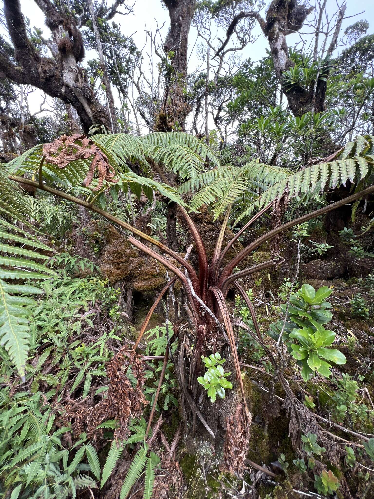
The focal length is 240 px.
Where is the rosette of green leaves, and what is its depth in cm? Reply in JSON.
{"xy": [310, 331], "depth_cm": 85.4}
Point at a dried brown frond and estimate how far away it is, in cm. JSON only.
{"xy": [115, 398], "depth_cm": 77.2}
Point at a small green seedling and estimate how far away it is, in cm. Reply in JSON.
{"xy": [215, 377], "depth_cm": 79.0}
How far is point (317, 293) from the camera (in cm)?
85.6
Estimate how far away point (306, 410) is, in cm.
88.5
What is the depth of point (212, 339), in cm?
88.1
